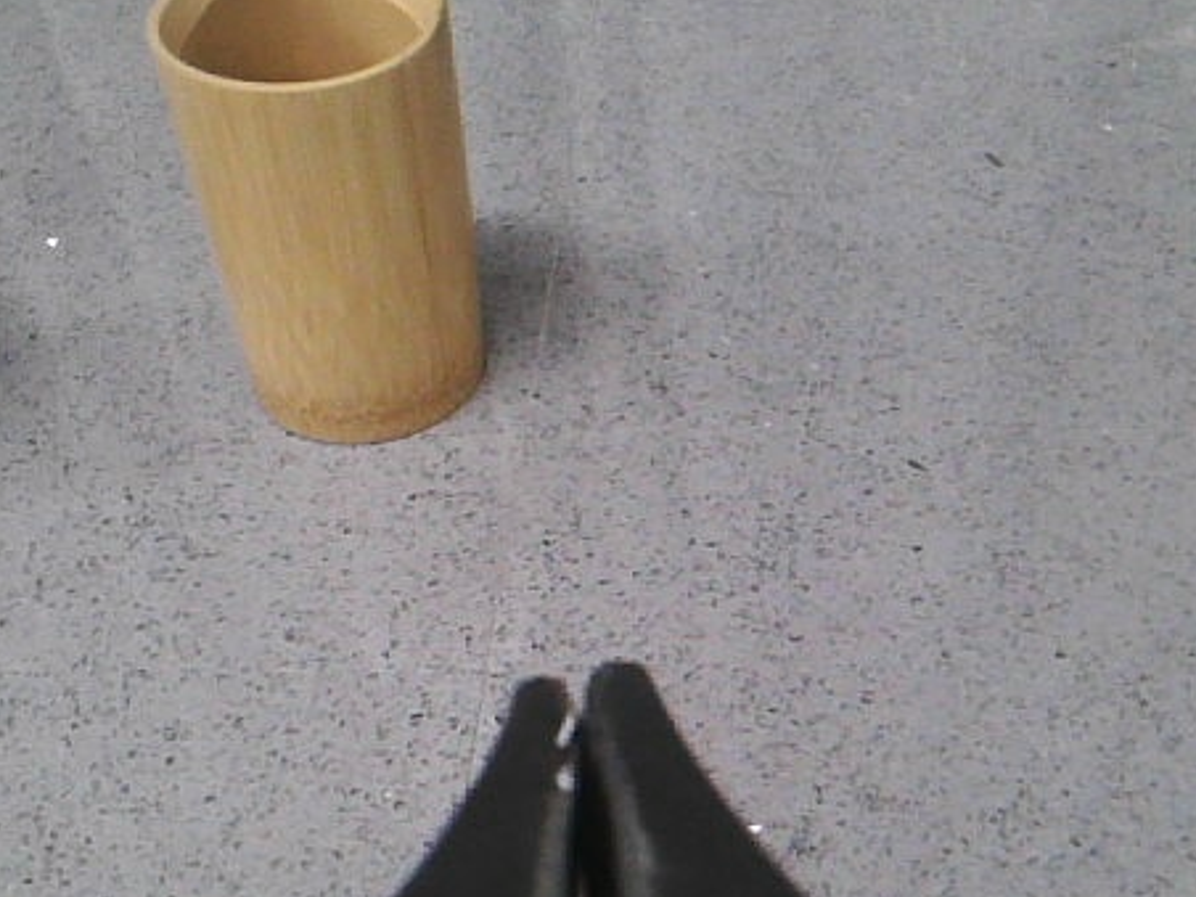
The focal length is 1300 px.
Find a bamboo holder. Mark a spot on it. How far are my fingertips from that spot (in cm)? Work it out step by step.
Where the fingertips would meet: at (606, 771), depth ~ 11.7 cm
Bamboo holder: at (302, 54), depth ~ 39.5 cm
Ahead = object depth - fingertip depth = 39.5 - 11.7 = 27.8 cm
Right of the fingertips ~ -8.5 cm
Down from the fingertips ~ -14.1 cm
Total distance = sqrt(ahead**2 + right**2 + down**2) = sqrt(27.8**2 + (-8.5)**2 + (-14.1)**2) = 32.3 cm
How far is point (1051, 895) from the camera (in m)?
0.304
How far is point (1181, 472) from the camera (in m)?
0.396
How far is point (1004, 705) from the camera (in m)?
0.341
